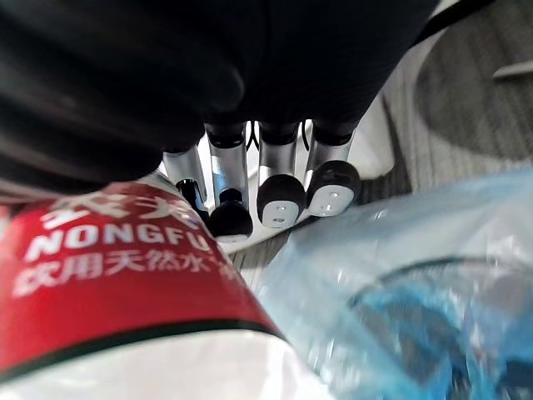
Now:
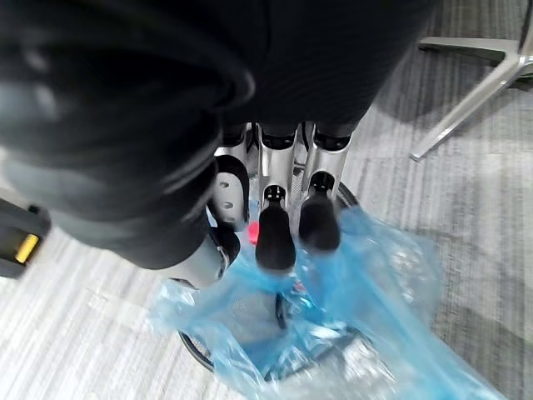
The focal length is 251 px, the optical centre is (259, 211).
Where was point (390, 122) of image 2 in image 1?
[528, 167]
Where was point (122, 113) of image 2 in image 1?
on the gripper
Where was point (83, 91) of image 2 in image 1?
on the gripper
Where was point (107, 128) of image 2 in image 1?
on the gripper
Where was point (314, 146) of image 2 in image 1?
on the gripper
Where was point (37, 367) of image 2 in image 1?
out of view
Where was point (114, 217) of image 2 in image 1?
on the gripper
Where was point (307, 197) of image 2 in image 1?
moved
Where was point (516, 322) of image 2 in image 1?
out of view
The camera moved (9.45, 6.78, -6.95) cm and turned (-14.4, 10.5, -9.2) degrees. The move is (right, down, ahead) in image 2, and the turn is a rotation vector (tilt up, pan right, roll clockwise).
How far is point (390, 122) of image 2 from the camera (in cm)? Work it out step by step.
Match in image 1: (528, 167)
Lens distortion: too large to triangulate
Estimated depth ≈ 49.2 cm
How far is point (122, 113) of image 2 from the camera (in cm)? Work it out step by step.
Match in image 1: it moves with the camera, so can't triangulate
Estimated depth ≈ 4.0 cm
